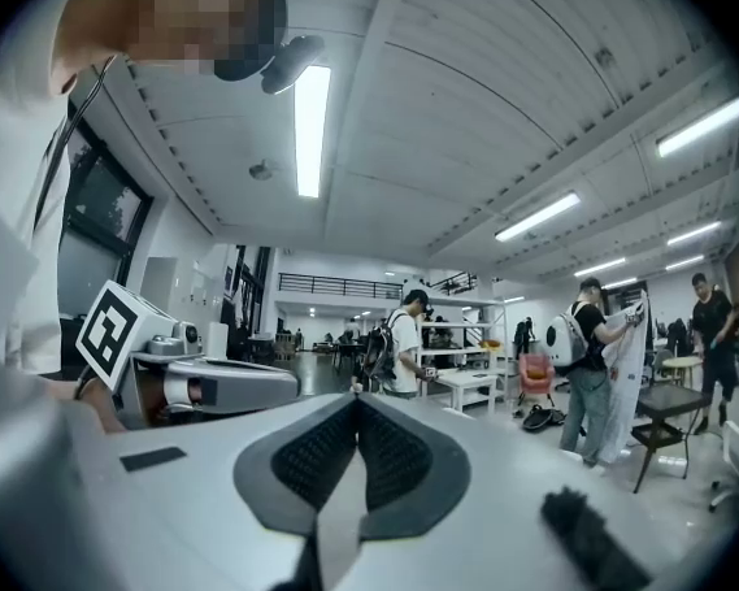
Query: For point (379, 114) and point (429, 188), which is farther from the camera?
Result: point (429, 188)
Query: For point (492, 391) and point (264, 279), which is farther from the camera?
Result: point (264, 279)
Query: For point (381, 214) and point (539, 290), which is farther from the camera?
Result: point (539, 290)
